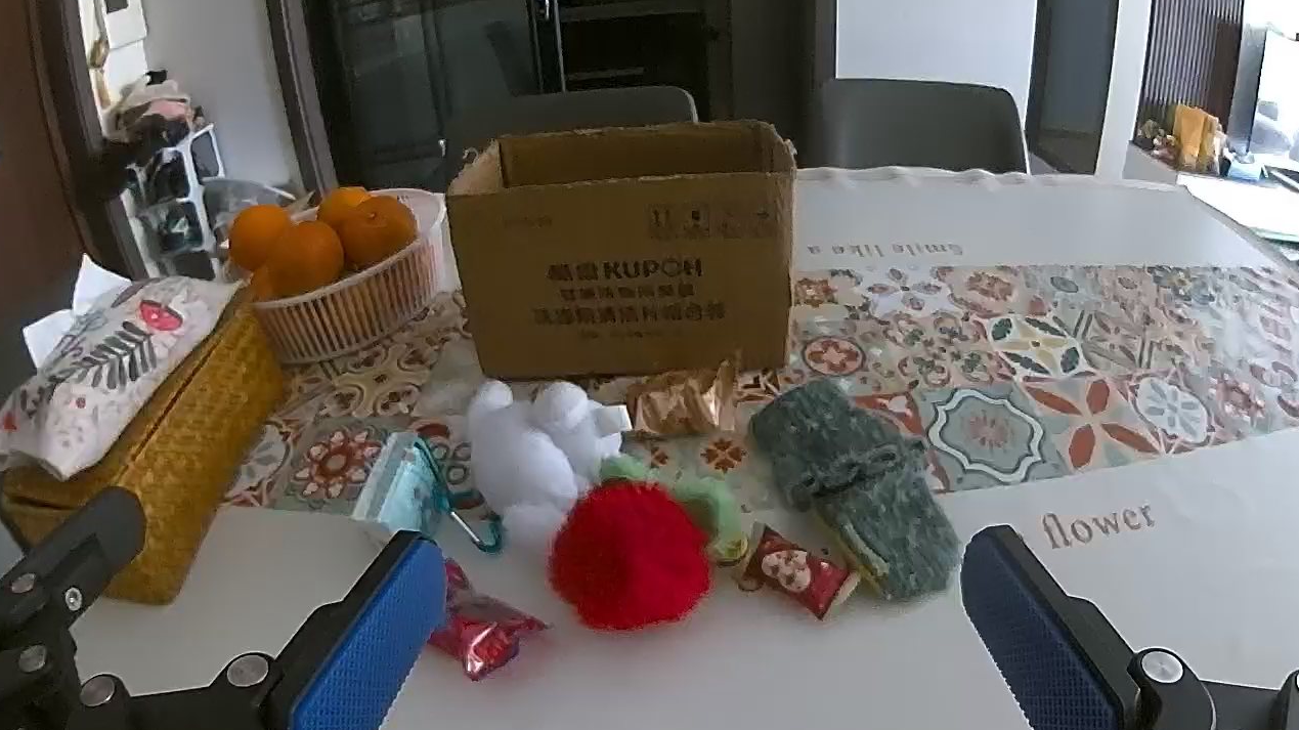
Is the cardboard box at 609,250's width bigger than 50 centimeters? no
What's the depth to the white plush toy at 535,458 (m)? approximately 0.334 meters
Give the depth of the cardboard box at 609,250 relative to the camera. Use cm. approximately 40.5 centimeters
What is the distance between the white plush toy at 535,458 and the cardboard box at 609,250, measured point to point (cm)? approximately 14.6 centimeters
